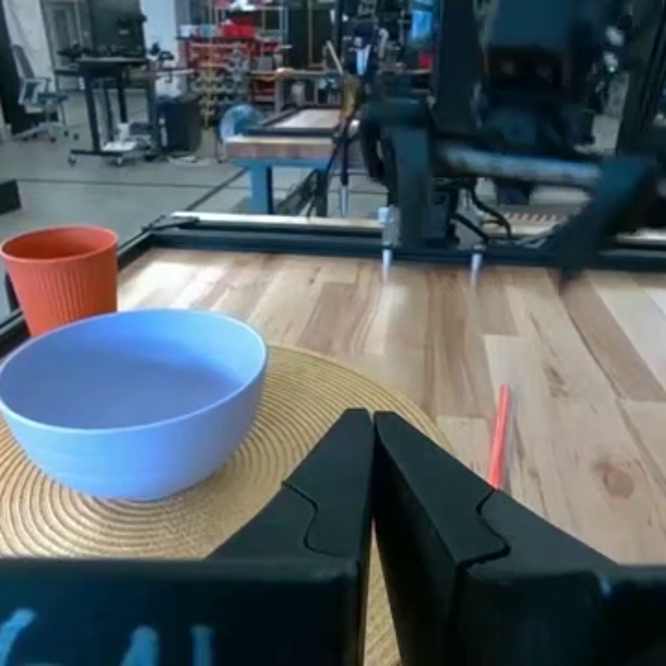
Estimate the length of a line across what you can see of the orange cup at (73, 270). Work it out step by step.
True size ≈ 7.3 cm
Edges: (14, 289), (115, 258)
Size in the image = √((115 − 14)² + (289 − 258)²) = 106 px
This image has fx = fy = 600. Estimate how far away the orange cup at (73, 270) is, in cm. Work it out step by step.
Depth = focal length × true size ÷ size in the image = 600 × 7.3 ÷ 106 = 41.3 cm
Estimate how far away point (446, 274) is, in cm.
69.9
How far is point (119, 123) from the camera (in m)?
4.93
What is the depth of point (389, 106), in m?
0.35
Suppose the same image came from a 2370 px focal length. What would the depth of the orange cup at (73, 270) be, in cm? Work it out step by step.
Depth = focal length × true size ÷ size in the image = 2370 × 7.3 ÷ 106 = 163.2 cm
